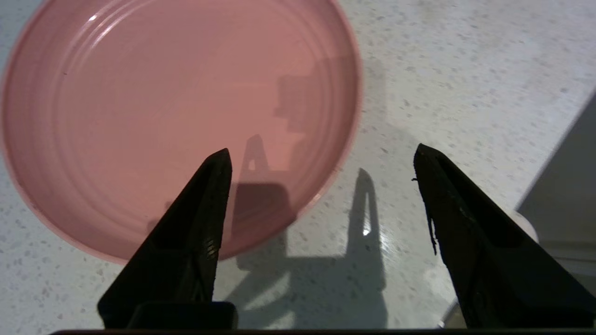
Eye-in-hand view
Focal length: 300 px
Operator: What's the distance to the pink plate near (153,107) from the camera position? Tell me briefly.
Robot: The pink plate near (153,107) lies at roughly 0.194 meters from the camera.
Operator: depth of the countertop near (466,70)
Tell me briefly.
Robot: Along the camera's viewing axis, the countertop near (466,70) is 0.197 meters out.
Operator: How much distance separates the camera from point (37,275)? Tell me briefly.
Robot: The camera is separated from point (37,275) by 0.182 meters.
